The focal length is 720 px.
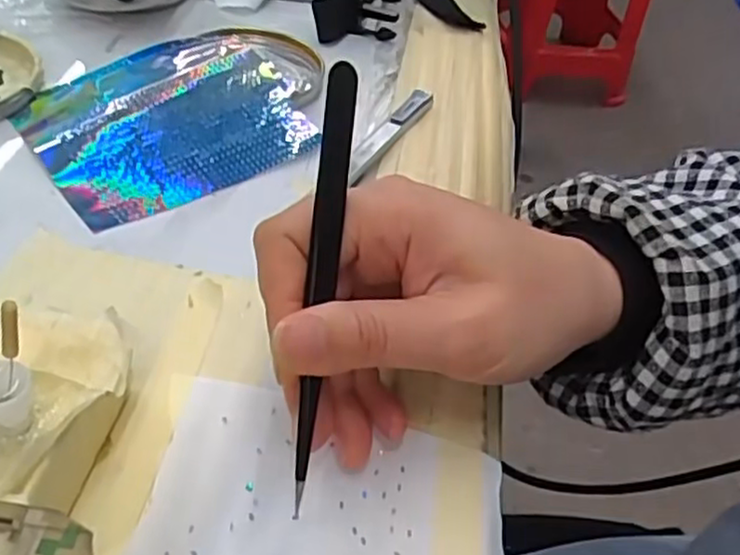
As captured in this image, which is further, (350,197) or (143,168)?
(143,168)

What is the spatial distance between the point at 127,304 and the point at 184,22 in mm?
249

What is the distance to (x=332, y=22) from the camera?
436mm

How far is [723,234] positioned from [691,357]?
0.157 feet

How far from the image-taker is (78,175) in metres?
0.312

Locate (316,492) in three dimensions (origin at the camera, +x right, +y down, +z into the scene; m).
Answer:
(-0.017, 0.066, 0.221)

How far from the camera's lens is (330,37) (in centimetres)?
43.5

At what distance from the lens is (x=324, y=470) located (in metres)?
0.226

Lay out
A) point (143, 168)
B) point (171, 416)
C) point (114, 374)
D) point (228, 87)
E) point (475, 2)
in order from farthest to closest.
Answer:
point (475, 2) → point (228, 87) → point (143, 168) → point (171, 416) → point (114, 374)

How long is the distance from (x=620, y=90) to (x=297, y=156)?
1985 mm

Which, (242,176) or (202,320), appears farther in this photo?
(242,176)

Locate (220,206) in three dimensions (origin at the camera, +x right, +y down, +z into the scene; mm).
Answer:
(-66, -31, 313)

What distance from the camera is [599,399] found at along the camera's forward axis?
0.276m

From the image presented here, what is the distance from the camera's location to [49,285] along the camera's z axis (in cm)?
26.8

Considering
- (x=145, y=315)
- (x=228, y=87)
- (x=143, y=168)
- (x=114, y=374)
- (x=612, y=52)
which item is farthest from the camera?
(x=612, y=52)

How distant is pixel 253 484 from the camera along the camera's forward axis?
22.0 cm

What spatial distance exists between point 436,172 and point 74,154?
0.168m

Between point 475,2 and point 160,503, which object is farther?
point 475,2

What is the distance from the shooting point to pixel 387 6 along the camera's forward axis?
17.05 inches

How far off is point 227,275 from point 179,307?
0.99 inches

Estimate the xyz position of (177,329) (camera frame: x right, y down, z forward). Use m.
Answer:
(-0.071, 0.019, 0.260)

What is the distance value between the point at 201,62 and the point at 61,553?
12.22 inches

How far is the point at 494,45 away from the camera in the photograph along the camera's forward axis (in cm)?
45.3
